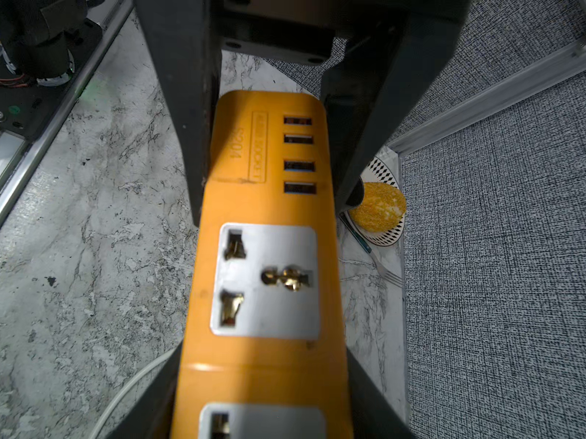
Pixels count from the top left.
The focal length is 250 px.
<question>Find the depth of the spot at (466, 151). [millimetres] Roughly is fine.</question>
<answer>674mm</answer>
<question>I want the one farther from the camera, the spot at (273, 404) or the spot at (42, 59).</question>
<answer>the spot at (42, 59)</answer>
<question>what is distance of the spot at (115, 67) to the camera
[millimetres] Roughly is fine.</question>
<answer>339mm</answer>
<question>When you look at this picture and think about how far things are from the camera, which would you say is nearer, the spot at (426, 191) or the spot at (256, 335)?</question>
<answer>the spot at (256, 335)</answer>
